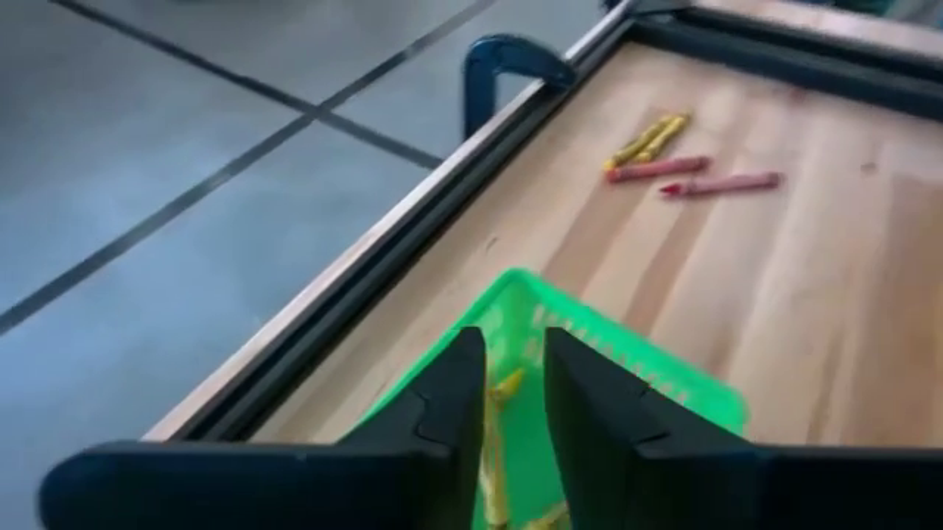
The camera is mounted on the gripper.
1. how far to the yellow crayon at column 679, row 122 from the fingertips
33.8 cm
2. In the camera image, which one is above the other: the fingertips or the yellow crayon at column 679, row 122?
the yellow crayon at column 679, row 122
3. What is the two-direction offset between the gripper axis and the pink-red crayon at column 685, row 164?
right: 14.4 cm, up: 0.9 cm
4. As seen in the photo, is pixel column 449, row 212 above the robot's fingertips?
yes
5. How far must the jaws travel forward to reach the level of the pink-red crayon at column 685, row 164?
25.8 cm
